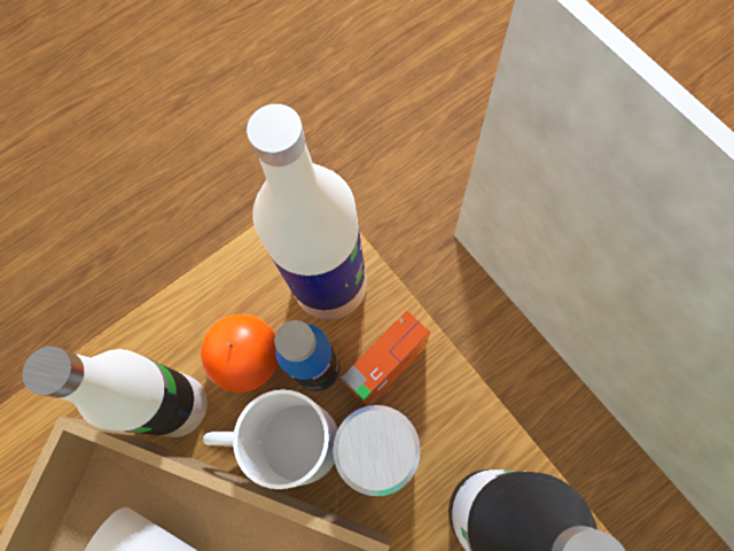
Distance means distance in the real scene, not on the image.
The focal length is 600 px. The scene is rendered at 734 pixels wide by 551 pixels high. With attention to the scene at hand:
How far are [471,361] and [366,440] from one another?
31.44 inches

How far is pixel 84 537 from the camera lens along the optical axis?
0.553 meters

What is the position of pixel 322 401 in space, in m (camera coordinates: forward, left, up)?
(0.584, 0.043, -0.122)

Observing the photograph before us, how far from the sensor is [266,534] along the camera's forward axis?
54.7 centimetres

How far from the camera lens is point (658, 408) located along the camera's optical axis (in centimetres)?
98.0

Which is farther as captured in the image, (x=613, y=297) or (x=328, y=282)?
(x=613, y=297)

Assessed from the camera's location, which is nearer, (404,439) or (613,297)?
(404,439)

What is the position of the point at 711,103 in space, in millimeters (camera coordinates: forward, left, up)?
(1372, -788, 392)

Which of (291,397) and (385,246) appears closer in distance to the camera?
(291,397)

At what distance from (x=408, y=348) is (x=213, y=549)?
256 mm

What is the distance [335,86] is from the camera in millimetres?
1430

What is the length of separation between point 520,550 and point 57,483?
412mm

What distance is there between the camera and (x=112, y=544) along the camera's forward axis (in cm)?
47.8

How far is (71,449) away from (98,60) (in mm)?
1238

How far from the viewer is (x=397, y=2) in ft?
4.906

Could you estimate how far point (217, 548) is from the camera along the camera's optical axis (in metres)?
0.545

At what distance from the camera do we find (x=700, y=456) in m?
0.963
